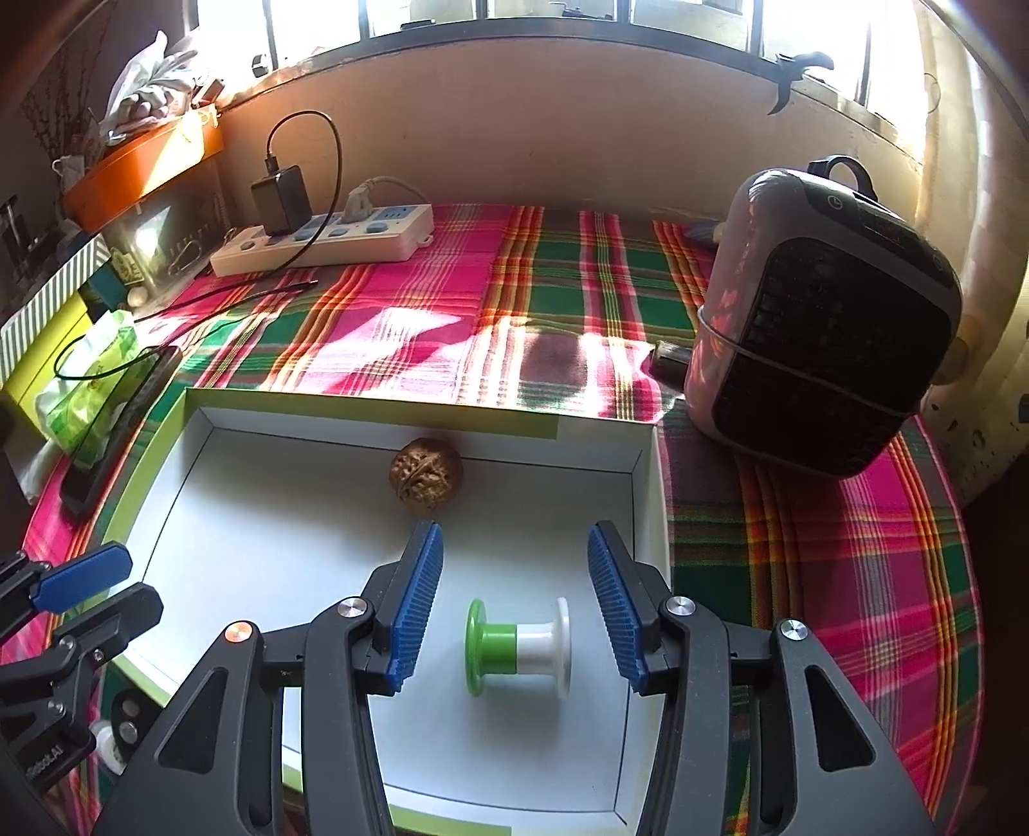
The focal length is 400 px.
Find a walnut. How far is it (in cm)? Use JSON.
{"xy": [426, 471], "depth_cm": 14.6}
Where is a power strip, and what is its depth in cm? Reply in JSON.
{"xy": [391, 233], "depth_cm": 28.1}
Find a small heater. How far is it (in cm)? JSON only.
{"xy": [830, 314], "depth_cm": 10.1}
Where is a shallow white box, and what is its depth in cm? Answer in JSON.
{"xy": [258, 509], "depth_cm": 15.9}
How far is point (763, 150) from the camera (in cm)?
26.6
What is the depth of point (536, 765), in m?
0.099
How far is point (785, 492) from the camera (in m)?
0.160
